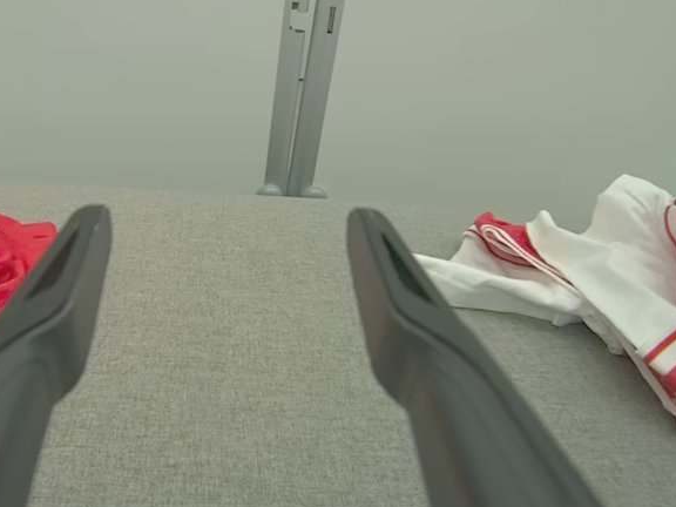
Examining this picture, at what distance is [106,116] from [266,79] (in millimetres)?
231

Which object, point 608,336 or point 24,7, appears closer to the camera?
point 608,336

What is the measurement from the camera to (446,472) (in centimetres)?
7.1

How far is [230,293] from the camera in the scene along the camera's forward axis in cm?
36.5

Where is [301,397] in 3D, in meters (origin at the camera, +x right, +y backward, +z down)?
(-0.019, -0.303, 0.073)

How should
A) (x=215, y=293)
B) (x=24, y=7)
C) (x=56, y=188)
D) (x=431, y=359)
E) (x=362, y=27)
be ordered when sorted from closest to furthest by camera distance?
(x=431, y=359) < (x=215, y=293) < (x=56, y=188) < (x=24, y=7) < (x=362, y=27)

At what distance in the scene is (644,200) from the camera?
405 millimetres

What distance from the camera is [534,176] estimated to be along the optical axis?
3.111 feet

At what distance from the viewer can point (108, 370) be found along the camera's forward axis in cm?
28.9

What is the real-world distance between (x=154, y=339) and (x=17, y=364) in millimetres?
257

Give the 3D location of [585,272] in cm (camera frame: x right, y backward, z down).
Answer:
(14.7, -38.7, 1.0)

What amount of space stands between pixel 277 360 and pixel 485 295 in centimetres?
14.6

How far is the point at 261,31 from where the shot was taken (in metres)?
0.735

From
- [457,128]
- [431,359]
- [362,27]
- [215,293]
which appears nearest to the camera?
[431,359]

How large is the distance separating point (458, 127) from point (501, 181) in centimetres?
12.1

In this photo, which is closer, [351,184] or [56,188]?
[56,188]

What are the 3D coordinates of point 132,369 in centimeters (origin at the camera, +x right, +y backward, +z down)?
(-10.7, -29.4, 6.2)

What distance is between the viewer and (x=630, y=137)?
0.951 m

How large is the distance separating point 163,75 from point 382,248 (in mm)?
722

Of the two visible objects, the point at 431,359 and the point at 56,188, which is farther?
the point at 56,188

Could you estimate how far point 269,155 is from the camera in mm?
829

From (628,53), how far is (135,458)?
2.883ft

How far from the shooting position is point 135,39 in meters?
0.699
